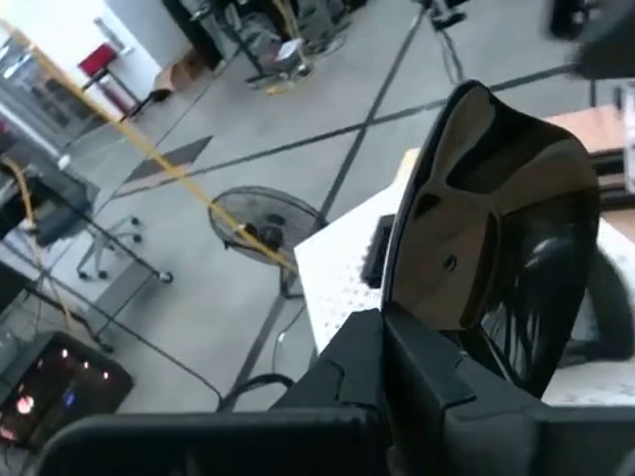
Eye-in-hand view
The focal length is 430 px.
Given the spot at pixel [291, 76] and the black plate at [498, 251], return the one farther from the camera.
the spot at pixel [291, 76]

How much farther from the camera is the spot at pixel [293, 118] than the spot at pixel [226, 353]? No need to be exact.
roughly 5 feet

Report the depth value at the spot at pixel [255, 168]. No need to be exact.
roughly 11 feet

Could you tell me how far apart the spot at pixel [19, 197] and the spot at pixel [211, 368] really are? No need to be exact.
roughly 4 feet

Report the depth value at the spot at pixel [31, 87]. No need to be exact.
roughly 15 feet

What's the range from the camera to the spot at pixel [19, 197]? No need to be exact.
roughly 7 feet

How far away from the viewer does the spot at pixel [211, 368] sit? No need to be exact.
roughly 7 feet

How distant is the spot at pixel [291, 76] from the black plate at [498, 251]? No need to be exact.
roughly 14 feet

